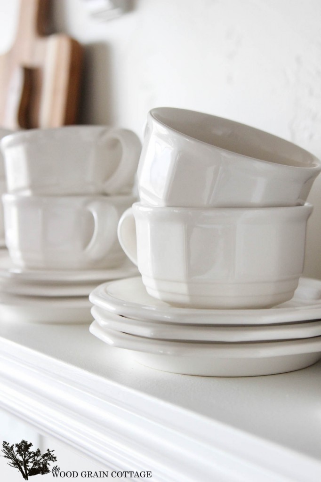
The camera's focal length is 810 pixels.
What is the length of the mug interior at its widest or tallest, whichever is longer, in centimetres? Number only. 10.3
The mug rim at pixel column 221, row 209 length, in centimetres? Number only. 9.0
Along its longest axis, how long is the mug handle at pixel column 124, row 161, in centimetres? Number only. 4.4
